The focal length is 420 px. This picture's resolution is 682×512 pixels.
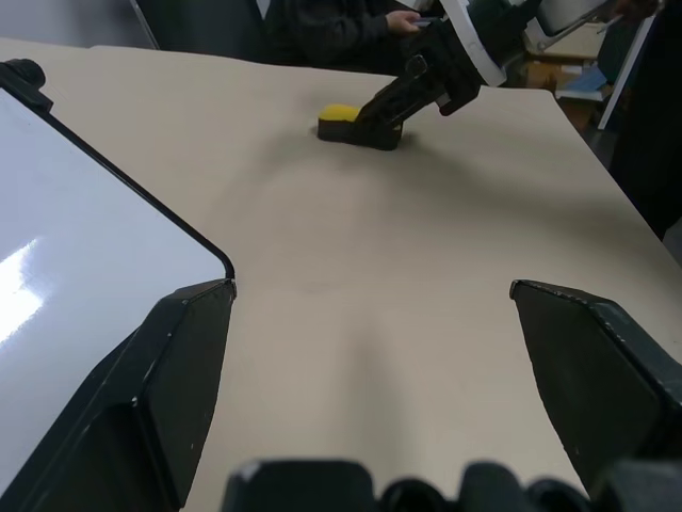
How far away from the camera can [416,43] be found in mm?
311

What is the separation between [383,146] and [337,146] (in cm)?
4.1

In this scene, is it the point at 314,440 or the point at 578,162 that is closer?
the point at 314,440

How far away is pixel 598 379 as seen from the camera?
0.228ft

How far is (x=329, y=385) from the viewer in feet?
0.62

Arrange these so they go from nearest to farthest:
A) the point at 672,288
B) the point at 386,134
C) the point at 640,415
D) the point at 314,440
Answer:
the point at 640,415 → the point at 314,440 → the point at 672,288 → the point at 386,134

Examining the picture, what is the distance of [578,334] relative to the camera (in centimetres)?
7.5

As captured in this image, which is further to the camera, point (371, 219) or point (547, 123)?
point (547, 123)

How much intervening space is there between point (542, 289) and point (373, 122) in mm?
299

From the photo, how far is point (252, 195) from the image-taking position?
30.9cm

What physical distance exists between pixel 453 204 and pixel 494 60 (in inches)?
4.04

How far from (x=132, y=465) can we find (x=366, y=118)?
1.119 feet

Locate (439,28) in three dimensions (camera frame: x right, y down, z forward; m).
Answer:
(0.070, -0.163, 0.295)

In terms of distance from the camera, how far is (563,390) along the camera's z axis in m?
0.08

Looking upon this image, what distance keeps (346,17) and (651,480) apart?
3.330 feet

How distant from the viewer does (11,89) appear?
139 millimetres

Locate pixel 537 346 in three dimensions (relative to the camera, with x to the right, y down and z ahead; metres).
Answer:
(0.043, 0.019, 0.091)

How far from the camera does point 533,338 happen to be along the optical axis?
0.306 ft

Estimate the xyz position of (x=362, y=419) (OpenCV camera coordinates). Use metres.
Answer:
(0.009, 0.068, 0.176)

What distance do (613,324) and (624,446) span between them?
0.02 metres

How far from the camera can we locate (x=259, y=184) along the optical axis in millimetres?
323

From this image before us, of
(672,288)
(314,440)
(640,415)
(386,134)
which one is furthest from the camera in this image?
(386,134)

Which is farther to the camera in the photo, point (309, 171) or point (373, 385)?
point (309, 171)
